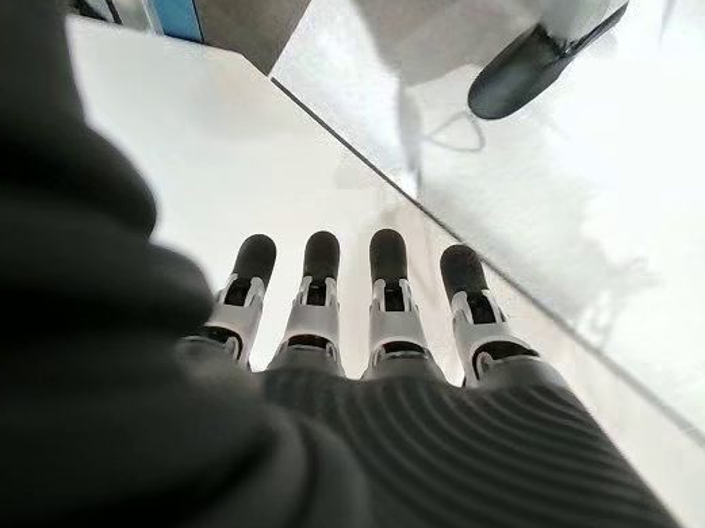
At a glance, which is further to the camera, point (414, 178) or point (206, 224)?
point (414, 178)

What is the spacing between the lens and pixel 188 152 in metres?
0.337

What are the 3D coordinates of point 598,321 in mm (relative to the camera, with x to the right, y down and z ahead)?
(282, 64, 524)

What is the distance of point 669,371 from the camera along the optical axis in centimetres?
51.4

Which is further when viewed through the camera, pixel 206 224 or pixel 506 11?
pixel 506 11

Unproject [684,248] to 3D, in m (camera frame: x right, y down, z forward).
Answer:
(0.352, -0.019, 0.486)

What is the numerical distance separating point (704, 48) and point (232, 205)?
1.662 feet

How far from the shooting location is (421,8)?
0.523m

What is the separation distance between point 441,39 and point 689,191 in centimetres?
31.9

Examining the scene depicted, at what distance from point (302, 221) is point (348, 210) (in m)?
0.086

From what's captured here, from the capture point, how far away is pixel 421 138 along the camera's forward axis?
556 millimetres

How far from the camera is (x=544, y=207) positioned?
0.524 m

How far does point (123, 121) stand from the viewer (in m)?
0.313

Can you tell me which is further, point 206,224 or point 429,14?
point 429,14

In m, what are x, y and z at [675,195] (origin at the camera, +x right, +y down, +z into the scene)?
(0.342, -0.075, 0.479)

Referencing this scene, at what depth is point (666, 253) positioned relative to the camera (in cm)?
49.2

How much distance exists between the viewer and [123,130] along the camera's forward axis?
30.5 cm

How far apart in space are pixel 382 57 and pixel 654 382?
1.649 ft

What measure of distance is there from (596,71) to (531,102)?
7.0 cm

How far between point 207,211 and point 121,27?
26.3 cm

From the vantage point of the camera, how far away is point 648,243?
1.622 feet
